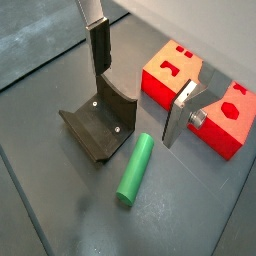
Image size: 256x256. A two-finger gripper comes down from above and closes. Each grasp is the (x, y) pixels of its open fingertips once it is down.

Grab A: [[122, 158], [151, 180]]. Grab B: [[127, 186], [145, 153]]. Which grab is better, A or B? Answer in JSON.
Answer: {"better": "A", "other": "too_narrow"}

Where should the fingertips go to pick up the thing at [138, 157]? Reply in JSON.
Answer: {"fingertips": [[123, 162], [149, 178]]}

